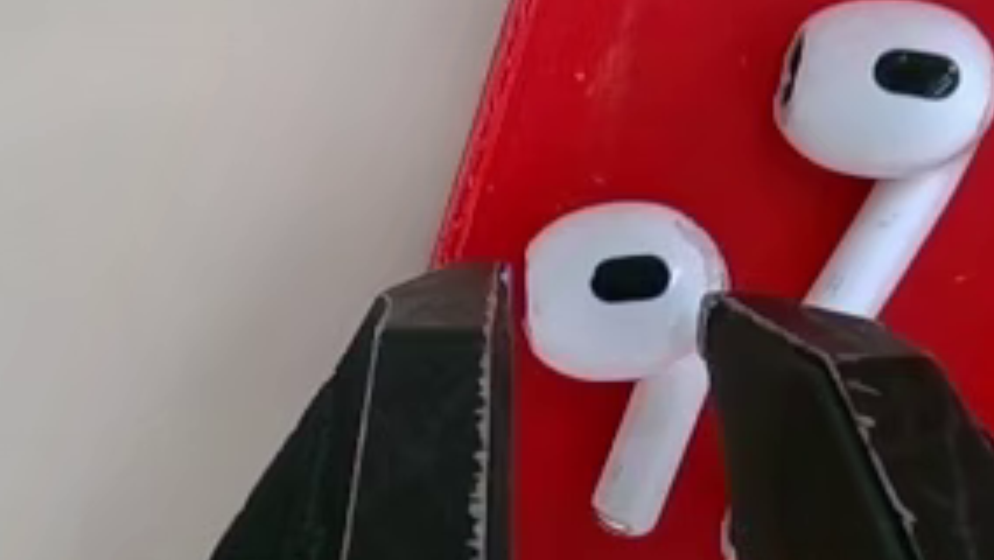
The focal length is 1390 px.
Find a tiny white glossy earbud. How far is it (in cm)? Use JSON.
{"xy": [890, 85], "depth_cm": 11.1}
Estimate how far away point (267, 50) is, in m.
0.121
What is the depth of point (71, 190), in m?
0.123
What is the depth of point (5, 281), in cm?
12.4
